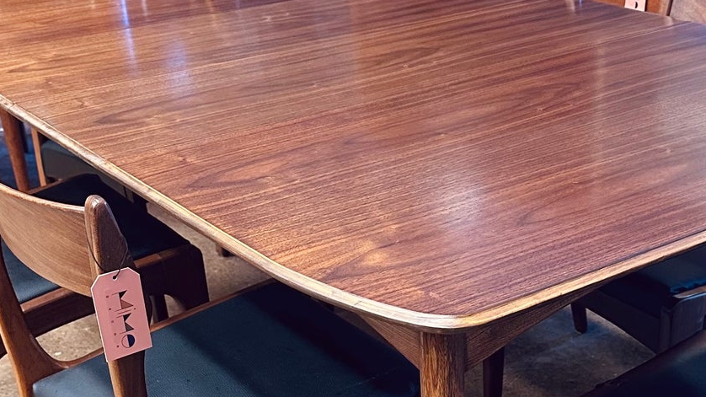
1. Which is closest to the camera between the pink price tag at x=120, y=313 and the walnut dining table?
the pink price tag
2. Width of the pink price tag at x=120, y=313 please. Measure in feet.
approx. 0.2 ft
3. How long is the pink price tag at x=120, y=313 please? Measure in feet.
approx. 0.3 ft
